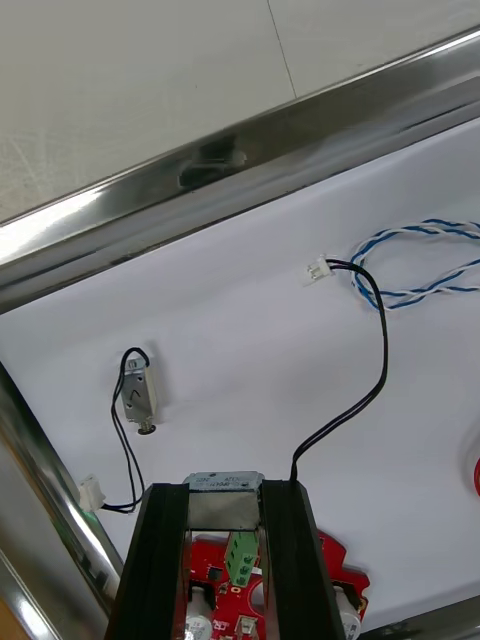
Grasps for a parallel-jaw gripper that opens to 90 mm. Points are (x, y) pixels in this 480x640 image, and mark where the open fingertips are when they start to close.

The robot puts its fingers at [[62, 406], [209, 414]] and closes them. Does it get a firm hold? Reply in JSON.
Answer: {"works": true}

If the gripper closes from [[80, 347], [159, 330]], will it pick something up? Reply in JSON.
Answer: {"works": false, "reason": "misses"}

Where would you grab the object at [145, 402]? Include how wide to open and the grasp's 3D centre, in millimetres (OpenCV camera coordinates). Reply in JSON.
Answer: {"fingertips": [[90, 401], [183, 389]], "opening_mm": 37, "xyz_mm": [-36, 33, 153]}

